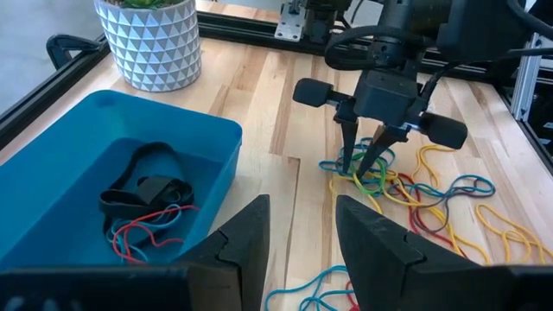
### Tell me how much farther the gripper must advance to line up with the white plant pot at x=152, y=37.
The forward offset of the white plant pot from the gripper's fingertips along the gripper's pointing direction is 30.2 centimetres.

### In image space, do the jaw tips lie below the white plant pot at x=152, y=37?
Yes.

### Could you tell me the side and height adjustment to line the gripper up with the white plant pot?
Lining up the fingers on the white plant pot means moving them 17.8 centimetres to the left and 8.0 centimetres up.

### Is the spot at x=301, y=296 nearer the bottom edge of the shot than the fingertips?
Yes.

